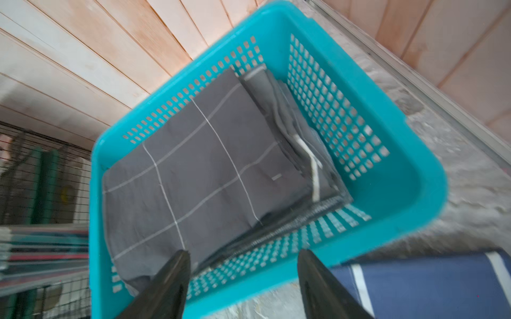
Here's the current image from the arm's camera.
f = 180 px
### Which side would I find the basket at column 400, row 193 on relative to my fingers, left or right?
right

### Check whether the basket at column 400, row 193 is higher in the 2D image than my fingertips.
yes

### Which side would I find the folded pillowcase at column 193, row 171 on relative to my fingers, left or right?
left

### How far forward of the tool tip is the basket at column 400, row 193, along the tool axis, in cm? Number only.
5.1

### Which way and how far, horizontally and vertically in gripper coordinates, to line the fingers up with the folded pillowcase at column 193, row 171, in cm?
left by 7.5 and down by 3.4

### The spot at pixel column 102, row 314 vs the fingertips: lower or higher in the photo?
lower

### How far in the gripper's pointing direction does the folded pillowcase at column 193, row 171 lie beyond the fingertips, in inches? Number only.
5.7

